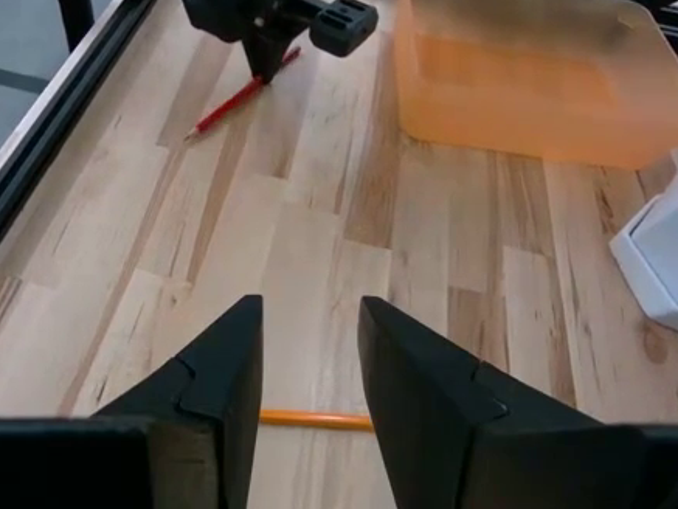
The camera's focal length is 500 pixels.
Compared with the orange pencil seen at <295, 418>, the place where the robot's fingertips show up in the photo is higher.
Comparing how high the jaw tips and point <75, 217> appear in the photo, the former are lower.
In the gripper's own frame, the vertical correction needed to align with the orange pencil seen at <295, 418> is 15 centimetres down.
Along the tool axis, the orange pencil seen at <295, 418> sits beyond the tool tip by 15 centimetres.
